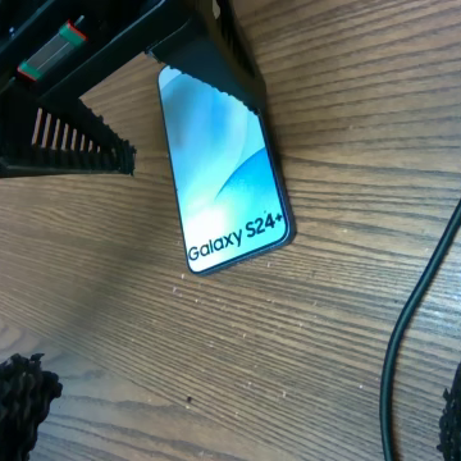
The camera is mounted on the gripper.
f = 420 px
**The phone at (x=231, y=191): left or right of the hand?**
Left.

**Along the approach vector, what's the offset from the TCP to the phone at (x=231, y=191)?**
6.5 inches.

